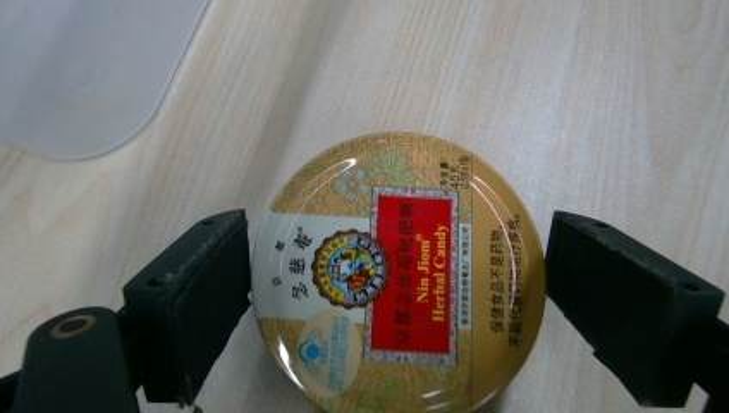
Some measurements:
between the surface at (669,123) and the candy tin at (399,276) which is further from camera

The surface at (669,123).

